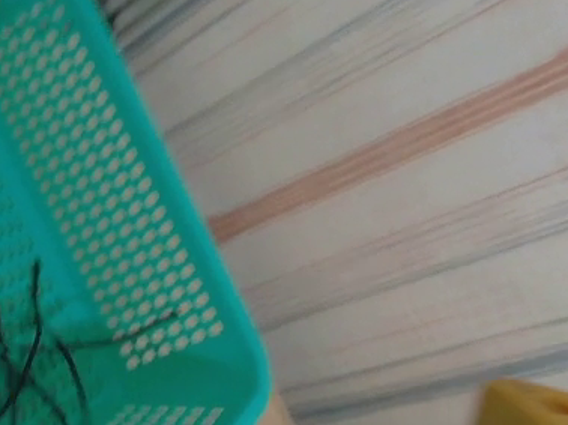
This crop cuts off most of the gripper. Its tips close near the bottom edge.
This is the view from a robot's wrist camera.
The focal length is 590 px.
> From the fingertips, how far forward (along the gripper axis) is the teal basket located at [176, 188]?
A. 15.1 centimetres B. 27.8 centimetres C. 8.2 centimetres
B
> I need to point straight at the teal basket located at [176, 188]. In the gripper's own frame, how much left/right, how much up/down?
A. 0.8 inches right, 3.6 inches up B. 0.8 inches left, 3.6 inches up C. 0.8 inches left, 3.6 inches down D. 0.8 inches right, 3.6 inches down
C
